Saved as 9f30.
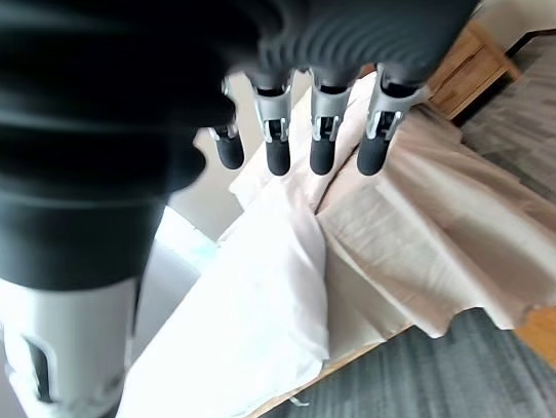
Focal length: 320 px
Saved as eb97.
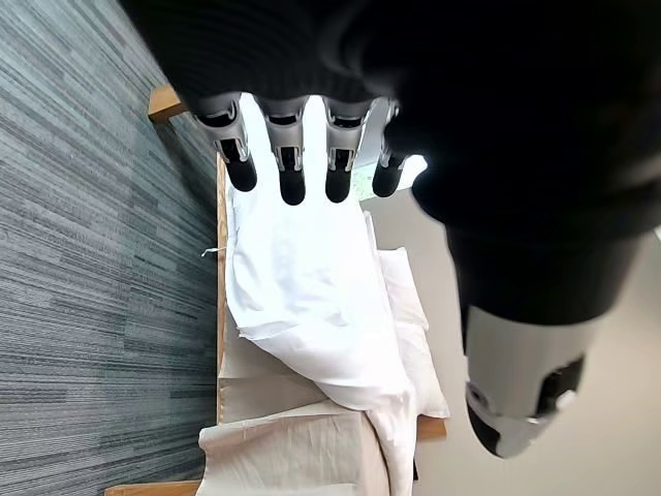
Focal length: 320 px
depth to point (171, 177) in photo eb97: 44 in
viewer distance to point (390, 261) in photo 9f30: 22 in
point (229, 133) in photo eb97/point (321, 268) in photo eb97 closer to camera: point (229, 133) in photo eb97
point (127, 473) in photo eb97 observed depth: 30 in
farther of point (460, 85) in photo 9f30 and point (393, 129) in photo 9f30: point (460, 85) in photo 9f30
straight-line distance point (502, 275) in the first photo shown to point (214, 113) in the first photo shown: 24 in
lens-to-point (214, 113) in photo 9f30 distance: 3 in
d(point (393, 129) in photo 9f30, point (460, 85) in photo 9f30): 71 in
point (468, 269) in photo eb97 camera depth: 3 in
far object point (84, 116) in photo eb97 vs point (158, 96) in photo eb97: point (158, 96) in photo eb97
